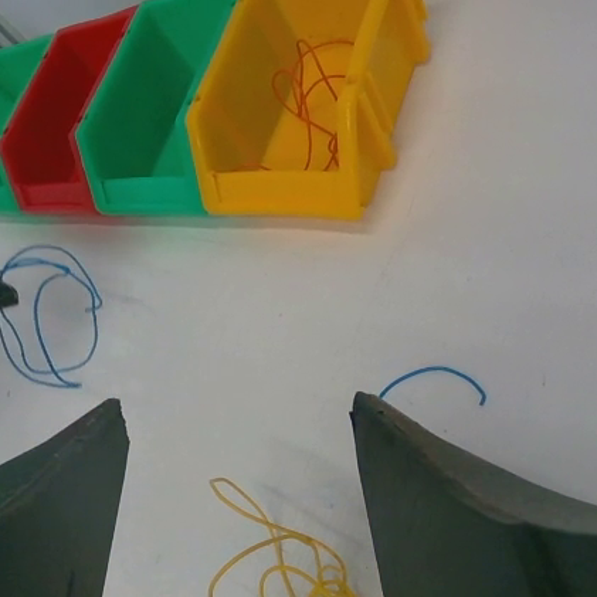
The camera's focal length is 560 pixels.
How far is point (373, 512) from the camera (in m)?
0.130
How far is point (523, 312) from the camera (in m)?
0.287
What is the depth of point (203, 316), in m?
0.402
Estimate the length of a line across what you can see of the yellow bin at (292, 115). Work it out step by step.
Physical size ≈ 13.5 cm
Edges: (192, 107), (399, 107)
Size in the image = 399 - 192 = 207 px
